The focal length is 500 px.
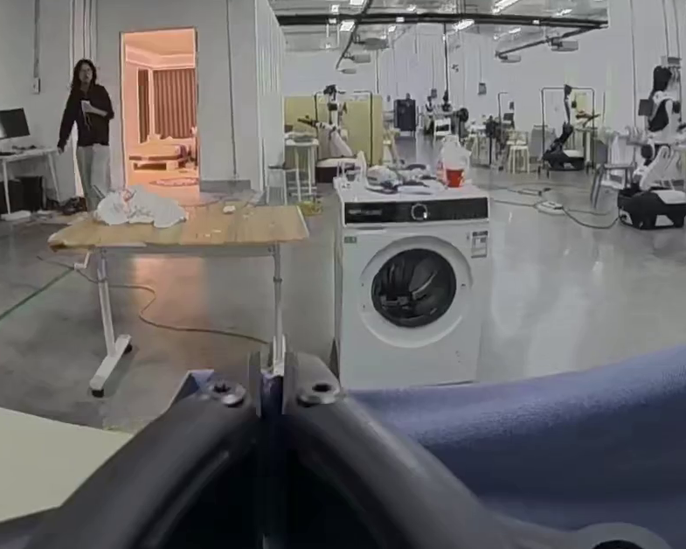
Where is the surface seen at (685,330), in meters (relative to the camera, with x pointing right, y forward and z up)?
(1.927, 2.436, -0.436)

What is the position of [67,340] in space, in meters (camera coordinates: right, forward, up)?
(-1.446, 2.409, -0.425)

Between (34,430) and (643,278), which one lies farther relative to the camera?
(643,278)

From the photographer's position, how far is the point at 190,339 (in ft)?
8.438

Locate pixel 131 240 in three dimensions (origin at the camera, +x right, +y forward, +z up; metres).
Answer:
(-0.784, 1.740, 0.102)

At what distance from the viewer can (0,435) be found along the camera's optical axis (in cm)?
81.4

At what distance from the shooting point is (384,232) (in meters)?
1.908

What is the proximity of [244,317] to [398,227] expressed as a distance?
4.419 feet

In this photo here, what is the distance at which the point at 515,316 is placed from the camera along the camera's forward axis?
2.924 metres

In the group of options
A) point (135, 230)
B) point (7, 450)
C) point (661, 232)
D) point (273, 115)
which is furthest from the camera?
point (273, 115)

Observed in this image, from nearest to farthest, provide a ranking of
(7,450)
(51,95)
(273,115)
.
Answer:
(7,450) < (51,95) < (273,115)

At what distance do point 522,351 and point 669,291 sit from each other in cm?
139.5

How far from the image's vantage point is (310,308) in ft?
10.105

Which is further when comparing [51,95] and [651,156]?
[51,95]

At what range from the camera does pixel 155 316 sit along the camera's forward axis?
2.858 meters

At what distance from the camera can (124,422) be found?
1821 mm

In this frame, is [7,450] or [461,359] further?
[461,359]

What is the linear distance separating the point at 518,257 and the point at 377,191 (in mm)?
2344

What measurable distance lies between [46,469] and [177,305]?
2.338m

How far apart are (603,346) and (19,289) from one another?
11.882 ft

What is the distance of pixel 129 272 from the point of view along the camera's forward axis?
3588mm

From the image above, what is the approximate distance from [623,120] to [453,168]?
5.898 meters

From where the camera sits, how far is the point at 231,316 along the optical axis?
292.6 cm
